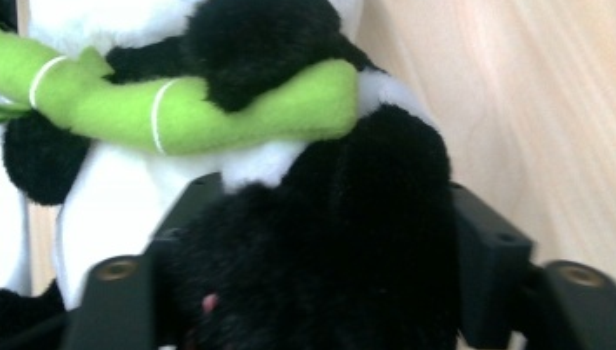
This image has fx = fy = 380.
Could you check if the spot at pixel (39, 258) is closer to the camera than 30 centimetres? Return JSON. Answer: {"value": true}
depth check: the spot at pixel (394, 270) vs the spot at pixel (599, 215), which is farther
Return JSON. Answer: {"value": "spot at pixel (599, 215)"}
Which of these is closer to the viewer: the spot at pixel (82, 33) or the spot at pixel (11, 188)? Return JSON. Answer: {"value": "spot at pixel (82, 33)"}
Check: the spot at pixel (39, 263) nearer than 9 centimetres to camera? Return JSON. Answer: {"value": false}
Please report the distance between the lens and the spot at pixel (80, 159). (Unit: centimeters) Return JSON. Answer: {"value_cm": 10.5}
